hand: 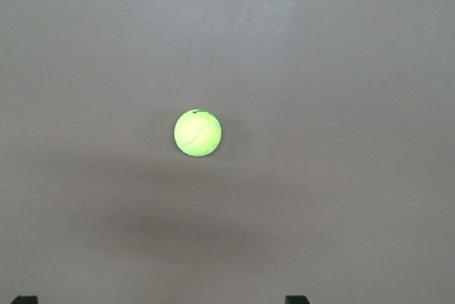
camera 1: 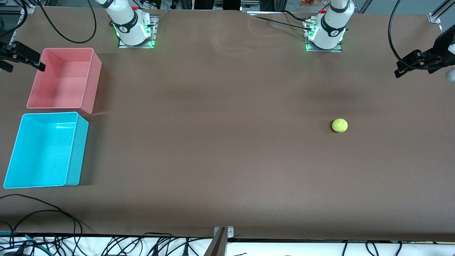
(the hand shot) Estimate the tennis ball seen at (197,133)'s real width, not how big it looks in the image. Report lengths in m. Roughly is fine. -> Approx. 0.07 m.
